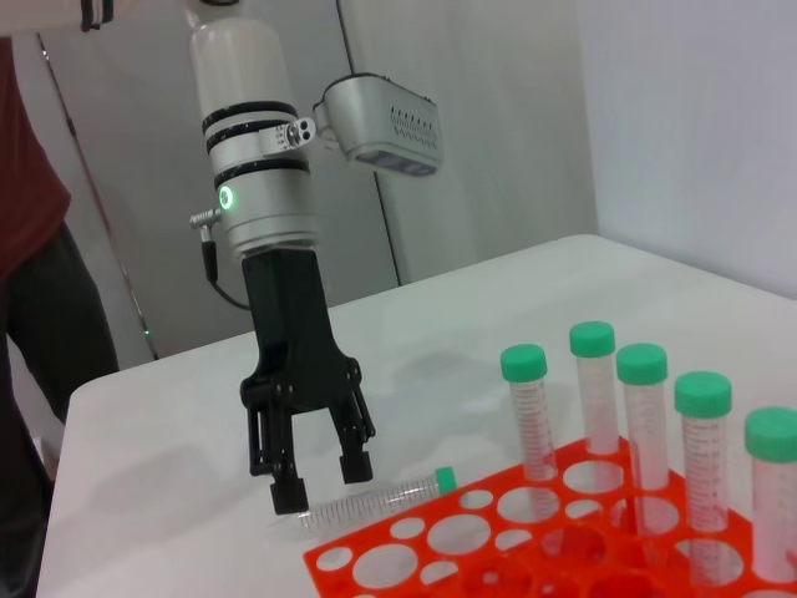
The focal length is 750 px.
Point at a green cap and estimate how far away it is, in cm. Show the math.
Position in the image: (640, 361)
Opposite edges: (617, 365), (666, 365)
Size in pixels = 666 - 617 = 49 px
True size ≈ 2.0 cm
Distance from the camera = focal length × true size / size in pixels = 750 × 2.0 / 49 = 30.6 cm
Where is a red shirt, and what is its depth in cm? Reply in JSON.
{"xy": [34, 199], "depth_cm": 120.6}
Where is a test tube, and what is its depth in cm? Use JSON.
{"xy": [770, 426], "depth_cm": 26.4}
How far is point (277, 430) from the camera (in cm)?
42.8
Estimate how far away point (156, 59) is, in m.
2.054
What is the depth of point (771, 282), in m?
0.673
